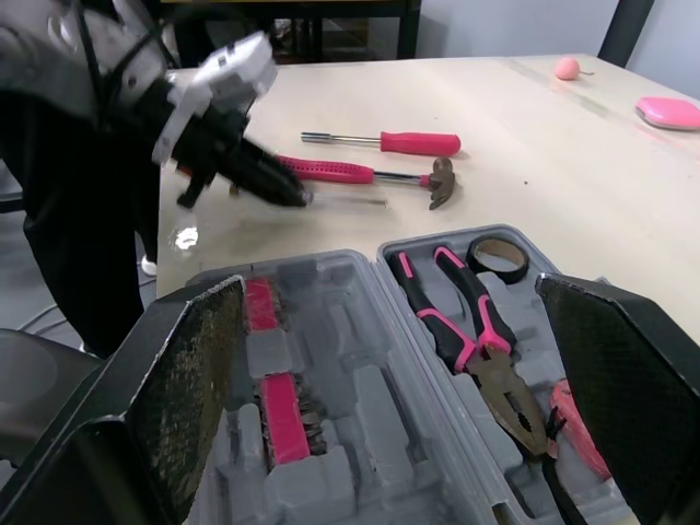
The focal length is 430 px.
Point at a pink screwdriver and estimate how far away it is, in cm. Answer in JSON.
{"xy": [433, 144], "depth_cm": 44.9}
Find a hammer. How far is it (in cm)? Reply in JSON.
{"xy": [310, 170], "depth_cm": 40.6}
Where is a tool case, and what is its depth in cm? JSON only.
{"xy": [419, 453], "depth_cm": 20.3}
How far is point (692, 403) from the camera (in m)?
0.056
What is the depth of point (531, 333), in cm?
26.0
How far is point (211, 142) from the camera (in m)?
0.307
